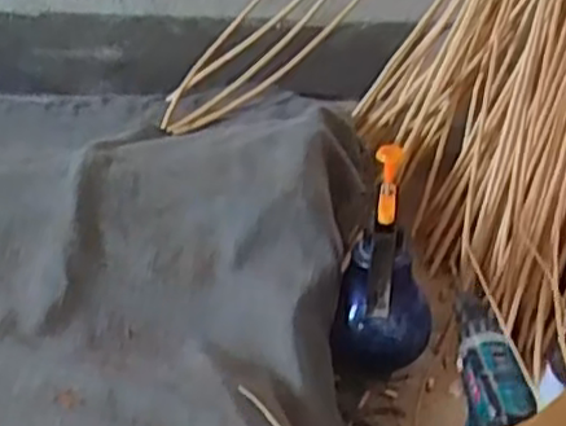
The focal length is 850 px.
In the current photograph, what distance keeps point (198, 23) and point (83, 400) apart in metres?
0.705

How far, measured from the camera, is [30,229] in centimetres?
102.2

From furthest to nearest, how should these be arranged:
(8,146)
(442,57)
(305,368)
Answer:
(442,57), (8,146), (305,368)

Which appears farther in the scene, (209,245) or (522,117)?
(522,117)

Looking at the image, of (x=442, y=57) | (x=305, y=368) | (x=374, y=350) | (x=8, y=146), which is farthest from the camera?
(x=442, y=57)

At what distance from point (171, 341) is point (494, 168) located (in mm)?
561

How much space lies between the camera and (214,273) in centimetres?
100.9

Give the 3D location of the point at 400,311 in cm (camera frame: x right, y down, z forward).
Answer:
(13.4, 11.2, 97.1)

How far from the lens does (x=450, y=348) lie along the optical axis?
1.086 m

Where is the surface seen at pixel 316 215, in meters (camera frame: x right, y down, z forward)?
(0.041, 0.003, 1.029)

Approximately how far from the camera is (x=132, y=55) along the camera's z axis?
1.389 m

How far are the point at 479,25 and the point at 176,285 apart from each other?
601 mm

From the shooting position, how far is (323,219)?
1.028 metres

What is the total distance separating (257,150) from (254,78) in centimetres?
26.0

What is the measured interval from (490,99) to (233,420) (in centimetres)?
65.9

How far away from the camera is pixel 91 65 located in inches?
55.75

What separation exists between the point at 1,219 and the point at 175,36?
1.586ft

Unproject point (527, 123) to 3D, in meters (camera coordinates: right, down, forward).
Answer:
(0.360, -0.132, 1.244)

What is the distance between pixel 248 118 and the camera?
1228mm

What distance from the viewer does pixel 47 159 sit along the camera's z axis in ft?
3.547

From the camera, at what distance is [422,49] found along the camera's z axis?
1269 millimetres

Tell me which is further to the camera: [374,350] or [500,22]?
[500,22]
